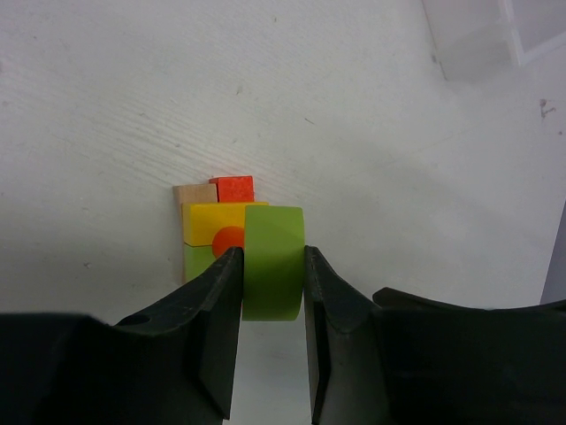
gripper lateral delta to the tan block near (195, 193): left 2.1 inches
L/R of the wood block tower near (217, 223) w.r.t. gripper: left
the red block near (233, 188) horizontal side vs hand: left
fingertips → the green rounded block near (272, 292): 0.5 inches
